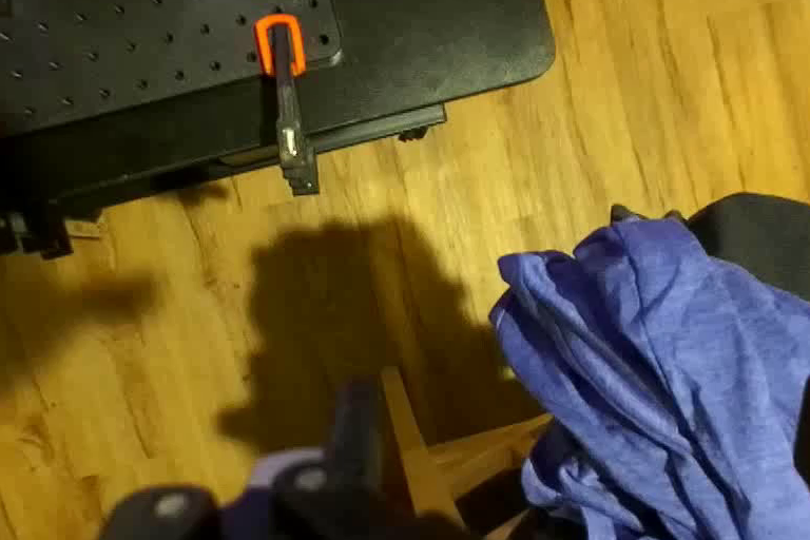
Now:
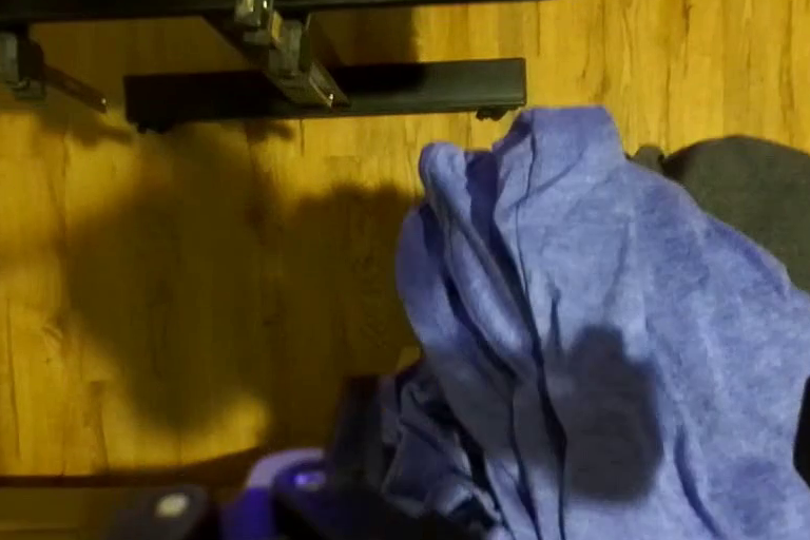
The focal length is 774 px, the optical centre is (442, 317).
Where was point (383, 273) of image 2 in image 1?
[345, 305]
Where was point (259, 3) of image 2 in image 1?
[299, 146]
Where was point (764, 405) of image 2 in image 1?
out of view
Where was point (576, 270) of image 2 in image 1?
[704, 364]
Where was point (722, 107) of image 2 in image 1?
[618, 85]
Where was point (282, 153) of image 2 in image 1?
[220, 212]
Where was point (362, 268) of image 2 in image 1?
[324, 305]
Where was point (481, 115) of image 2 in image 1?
[405, 137]
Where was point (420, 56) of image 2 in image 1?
hidden
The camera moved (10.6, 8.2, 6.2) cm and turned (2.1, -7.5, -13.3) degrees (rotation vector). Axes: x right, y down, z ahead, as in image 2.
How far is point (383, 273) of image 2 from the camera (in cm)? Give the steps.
In image 1: (345, 305)
Lens distortion: small
Without the rotation = (345, 305) rotated by (-2.1, 7.5, 13.3) degrees = (448, 323)
Disparity in x = 448 - 383 = 65 px
Pixels from centre = 448 - 442 = 6 px
Depth = (focal length × move right - pixels from centre × move ahead) / disparity = (774 × 10.6 - 6 × 6.2) / 65 = (8204.4 - 37.2) / 65 = 8167.2 / 65 = 125.6 cm
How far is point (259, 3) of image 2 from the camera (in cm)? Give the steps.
In image 1: (299, 146)
Lens distortion: small
Without the rotation = (299, 146) rotated by (-2.1, 7.5, 13.3) degrees = (441, 161)
Disparity in x = 441 - 259 = 182 px
Pixels from centre = 441 - 442 = -1 px
Depth = (focal length × move right - pixels from centre × move ahead) / disparity = (774 × 10.6 - (-1) × 6.2) / 182 = (8204.4 - (-6.2)) / 182 = 8210.6 / 182 = 45.1 cm
